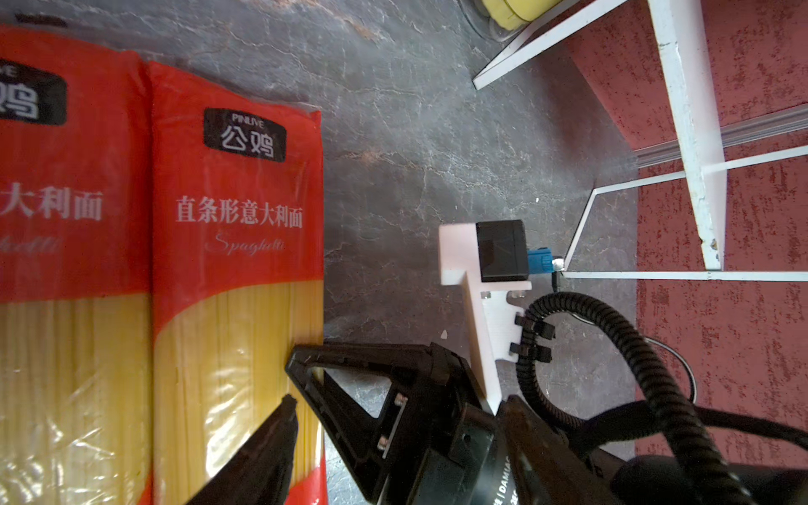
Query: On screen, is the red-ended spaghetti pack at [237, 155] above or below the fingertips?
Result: above
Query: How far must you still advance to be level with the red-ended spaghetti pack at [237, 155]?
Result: 95 mm
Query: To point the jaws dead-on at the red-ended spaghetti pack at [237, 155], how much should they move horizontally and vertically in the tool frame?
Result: 84 mm left and 63 mm up
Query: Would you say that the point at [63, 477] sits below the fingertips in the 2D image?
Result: yes
